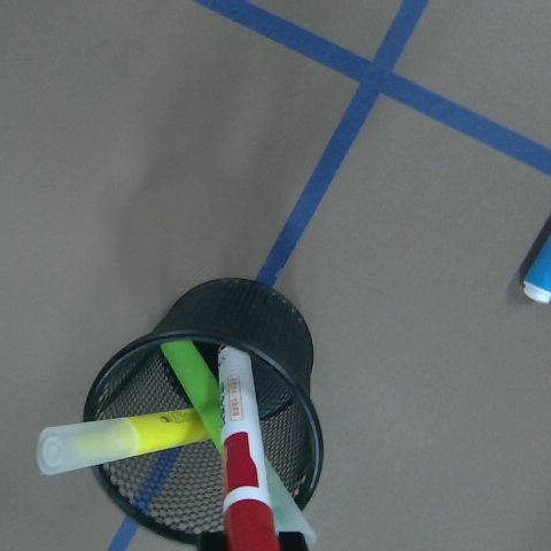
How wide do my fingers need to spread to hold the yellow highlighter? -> 14 mm
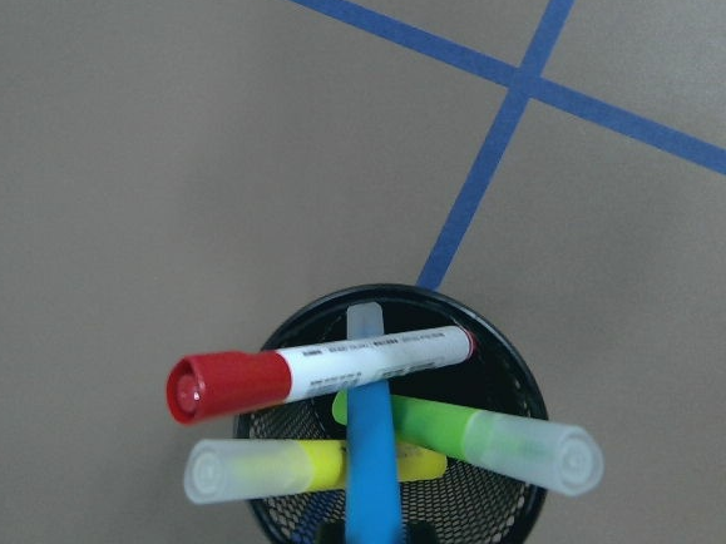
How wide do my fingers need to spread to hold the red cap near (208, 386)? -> 13 mm
